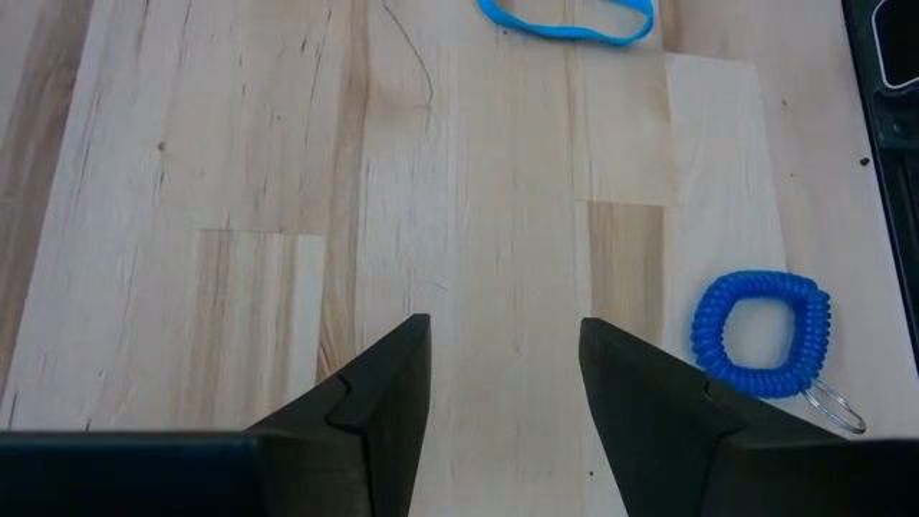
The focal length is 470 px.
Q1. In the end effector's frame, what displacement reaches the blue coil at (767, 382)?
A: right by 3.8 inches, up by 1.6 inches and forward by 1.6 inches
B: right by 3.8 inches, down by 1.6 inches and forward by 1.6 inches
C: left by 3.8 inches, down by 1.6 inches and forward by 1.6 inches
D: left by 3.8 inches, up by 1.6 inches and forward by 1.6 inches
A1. B

